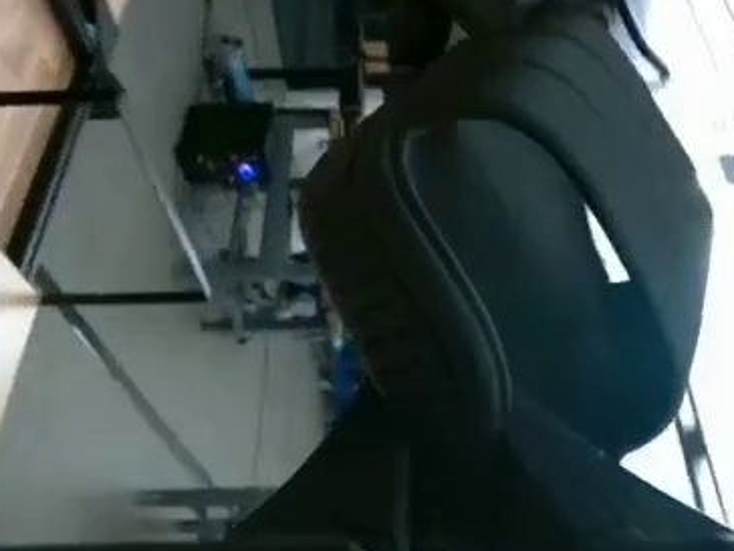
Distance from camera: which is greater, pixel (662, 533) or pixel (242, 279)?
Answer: pixel (242, 279)
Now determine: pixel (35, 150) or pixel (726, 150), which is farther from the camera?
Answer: pixel (726, 150)
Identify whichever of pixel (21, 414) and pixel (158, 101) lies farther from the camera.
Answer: pixel (158, 101)
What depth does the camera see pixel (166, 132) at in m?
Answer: around 3.37m
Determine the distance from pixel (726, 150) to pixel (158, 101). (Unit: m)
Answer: around 2.79m
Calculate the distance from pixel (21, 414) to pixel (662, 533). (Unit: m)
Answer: around 2.34m
